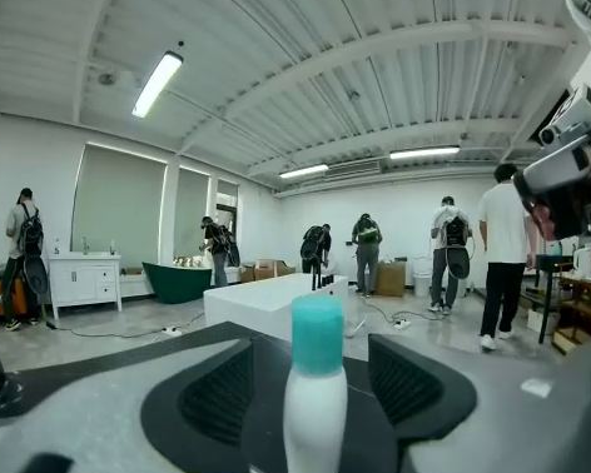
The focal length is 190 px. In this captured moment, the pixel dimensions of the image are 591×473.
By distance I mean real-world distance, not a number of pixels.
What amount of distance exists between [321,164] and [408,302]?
3138 millimetres

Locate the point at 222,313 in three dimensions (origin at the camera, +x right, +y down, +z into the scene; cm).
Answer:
(-52.6, 54.1, 124.1)

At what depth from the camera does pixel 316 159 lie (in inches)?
163.36

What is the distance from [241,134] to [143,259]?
291.8 centimetres

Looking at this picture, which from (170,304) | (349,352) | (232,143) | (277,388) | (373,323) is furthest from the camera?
(232,143)

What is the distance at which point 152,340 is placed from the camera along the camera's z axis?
4.888 feet

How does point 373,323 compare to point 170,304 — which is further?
point 170,304

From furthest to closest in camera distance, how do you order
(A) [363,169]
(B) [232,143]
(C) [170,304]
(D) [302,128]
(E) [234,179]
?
(E) [234,179], (A) [363,169], (B) [232,143], (D) [302,128], (C) [170,304]

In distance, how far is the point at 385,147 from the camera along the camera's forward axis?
340.3cm

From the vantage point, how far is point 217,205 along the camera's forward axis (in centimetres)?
441.0

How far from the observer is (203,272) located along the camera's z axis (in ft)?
10.575

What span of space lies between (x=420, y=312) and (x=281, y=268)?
2.820 m

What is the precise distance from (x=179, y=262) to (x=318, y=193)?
388.1 centimetres

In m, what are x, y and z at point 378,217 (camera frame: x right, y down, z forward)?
(2.008, -0.488, 4.330)

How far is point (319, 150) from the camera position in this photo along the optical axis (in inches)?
140.20

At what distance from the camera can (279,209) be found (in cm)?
596.2

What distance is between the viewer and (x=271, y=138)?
3.351m

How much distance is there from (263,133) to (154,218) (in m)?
2.589

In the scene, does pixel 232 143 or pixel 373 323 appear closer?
pixel 373 323

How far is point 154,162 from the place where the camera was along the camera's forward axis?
3151 millimetres

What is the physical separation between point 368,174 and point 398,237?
1.628m

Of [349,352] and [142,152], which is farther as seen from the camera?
[142,152]

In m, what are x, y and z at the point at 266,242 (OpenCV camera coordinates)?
(-0.858, 0.160, 5.484)
